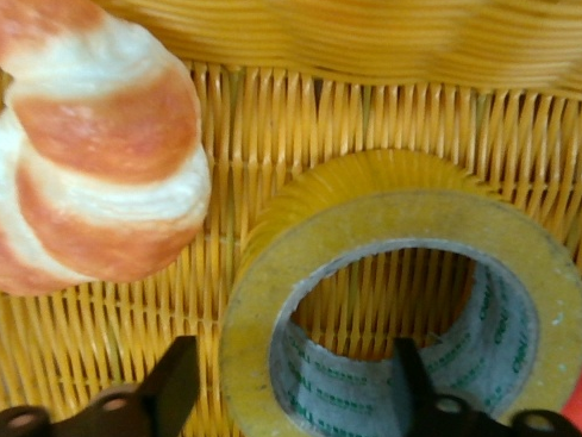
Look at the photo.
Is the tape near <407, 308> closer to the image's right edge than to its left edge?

yes

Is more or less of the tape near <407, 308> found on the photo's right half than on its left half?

more

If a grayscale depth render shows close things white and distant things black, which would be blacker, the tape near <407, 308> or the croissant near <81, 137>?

the tape

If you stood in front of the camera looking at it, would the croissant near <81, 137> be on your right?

yes

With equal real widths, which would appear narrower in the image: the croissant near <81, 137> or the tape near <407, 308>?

the tape

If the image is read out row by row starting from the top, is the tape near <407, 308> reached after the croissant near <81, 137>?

yes

